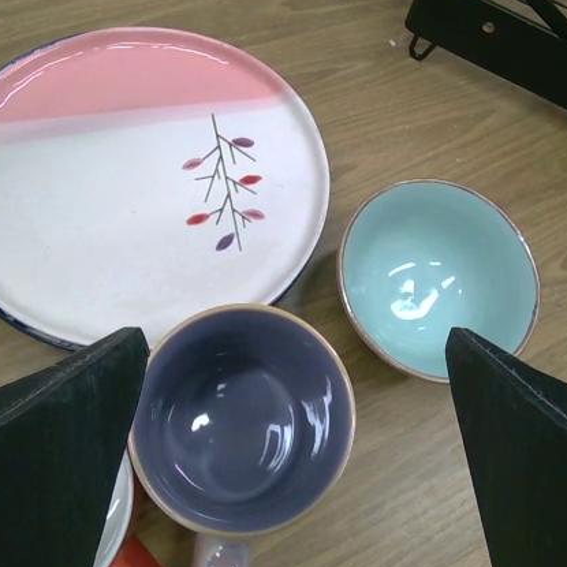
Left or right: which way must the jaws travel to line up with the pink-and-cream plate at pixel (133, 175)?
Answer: left
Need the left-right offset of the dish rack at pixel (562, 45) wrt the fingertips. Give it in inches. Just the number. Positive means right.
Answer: +6.9
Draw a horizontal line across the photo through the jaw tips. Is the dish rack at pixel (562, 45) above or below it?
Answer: above
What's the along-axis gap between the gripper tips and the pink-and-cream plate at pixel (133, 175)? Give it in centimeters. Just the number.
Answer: 15.6
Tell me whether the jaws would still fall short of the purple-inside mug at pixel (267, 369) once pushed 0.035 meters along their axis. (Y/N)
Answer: Y
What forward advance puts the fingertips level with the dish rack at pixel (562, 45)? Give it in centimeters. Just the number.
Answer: 27.6
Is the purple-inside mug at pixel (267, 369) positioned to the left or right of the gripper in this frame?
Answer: left
